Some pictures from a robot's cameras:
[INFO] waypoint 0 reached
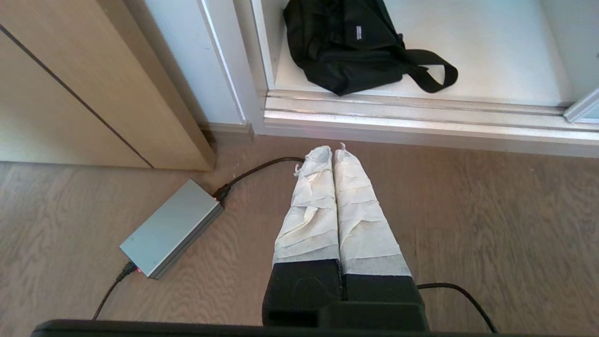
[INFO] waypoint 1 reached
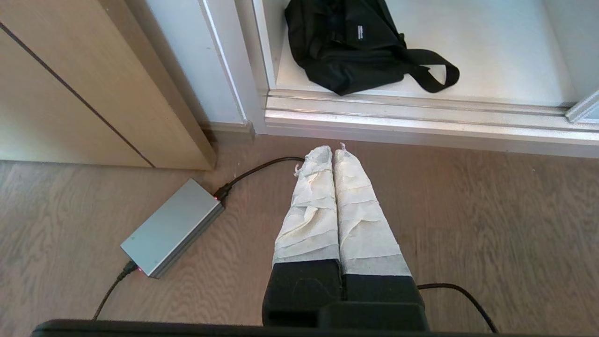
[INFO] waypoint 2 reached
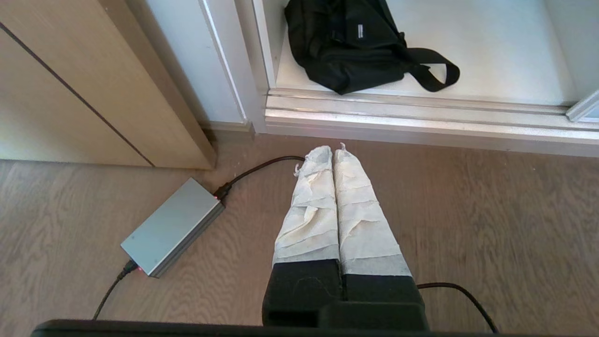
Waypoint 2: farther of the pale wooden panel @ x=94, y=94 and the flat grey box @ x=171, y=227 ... The flat grey box
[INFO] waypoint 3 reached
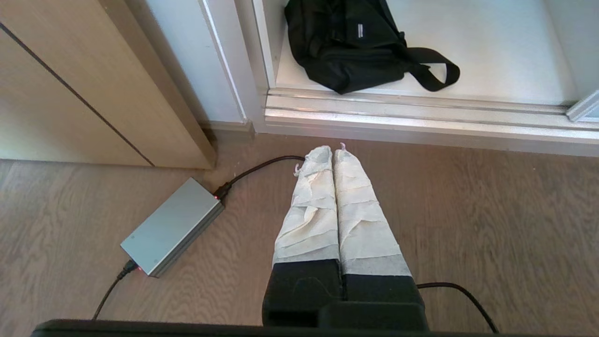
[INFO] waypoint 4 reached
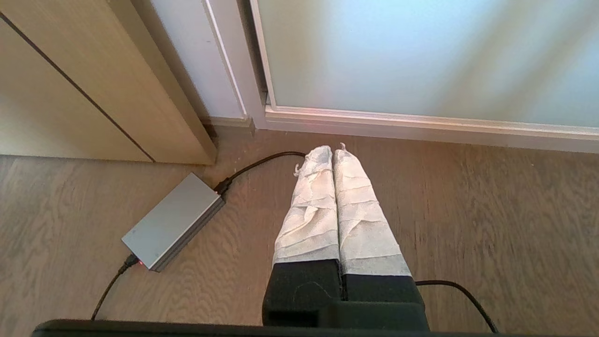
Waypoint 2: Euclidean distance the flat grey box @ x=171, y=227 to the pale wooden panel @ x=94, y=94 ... 32 centimeters
